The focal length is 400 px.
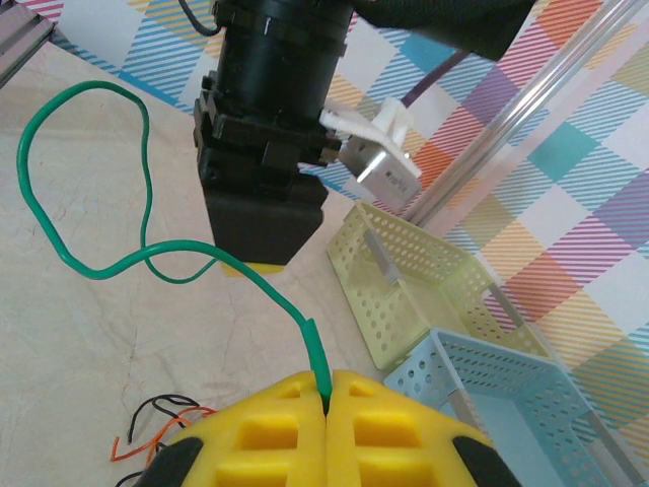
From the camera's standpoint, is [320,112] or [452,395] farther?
[452,395]

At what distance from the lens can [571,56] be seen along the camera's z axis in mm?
713

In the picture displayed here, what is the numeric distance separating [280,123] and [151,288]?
200 millimetres

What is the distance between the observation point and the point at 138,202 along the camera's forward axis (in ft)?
1.24

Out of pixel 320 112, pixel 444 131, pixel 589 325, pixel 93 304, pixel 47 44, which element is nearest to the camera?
pixel 320 112

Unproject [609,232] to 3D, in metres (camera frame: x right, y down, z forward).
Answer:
(0.438, -0.018, 0.595)

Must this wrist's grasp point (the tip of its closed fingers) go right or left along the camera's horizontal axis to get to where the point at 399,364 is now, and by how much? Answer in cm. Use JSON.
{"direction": "right", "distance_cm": 8.0}

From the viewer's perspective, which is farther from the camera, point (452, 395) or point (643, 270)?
point (643, 270)

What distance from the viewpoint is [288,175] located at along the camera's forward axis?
186 millimetres

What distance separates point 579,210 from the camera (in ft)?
2.11

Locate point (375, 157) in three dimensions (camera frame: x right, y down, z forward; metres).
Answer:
(0.031, -0.049, 0.223)

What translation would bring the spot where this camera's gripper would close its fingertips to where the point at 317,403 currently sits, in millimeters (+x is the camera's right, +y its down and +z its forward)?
(-2, -5, -17)

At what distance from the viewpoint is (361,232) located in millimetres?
485

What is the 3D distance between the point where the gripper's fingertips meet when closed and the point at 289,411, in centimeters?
2.1

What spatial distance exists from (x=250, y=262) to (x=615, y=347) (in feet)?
1.88

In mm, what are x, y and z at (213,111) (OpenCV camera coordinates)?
(-45, -57, 168)

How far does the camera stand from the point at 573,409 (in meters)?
0.49

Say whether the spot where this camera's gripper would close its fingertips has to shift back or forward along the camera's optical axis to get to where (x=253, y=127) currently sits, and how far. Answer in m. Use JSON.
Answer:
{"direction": "forward", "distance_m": 0.070}

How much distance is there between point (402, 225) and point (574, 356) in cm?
31.8

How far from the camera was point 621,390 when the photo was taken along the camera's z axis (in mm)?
522

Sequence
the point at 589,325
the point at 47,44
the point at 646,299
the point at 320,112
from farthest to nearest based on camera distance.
the point at 589,325
the point at 646,299
the point at 47,44
the point at 320,112

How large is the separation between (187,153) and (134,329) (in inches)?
11.20

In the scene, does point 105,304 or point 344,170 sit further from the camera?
point 344,170

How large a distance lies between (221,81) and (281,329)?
9.66 inches

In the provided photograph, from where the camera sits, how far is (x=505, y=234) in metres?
0.73

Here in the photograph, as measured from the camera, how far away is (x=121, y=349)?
0.26m

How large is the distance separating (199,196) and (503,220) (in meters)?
0.56
